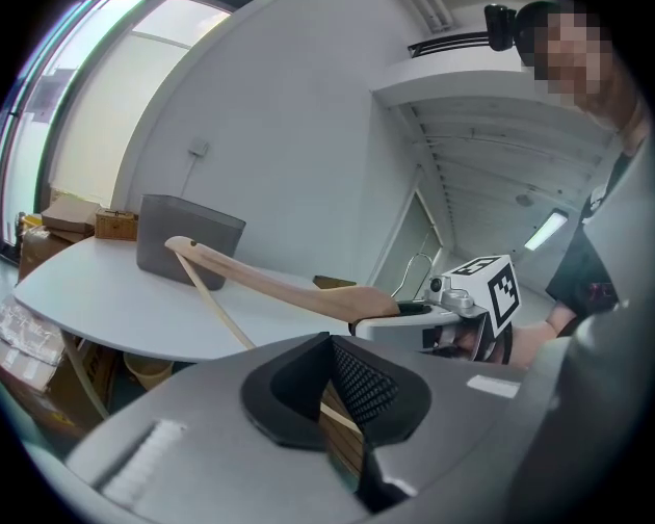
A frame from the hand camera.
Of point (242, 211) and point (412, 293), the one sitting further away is point (412, 293).
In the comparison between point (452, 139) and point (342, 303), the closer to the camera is point (342, 303).
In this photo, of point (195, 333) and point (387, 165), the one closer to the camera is point (195, 333).
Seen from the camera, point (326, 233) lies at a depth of 4.3 ft.
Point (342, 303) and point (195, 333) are 1.3 ft apart.
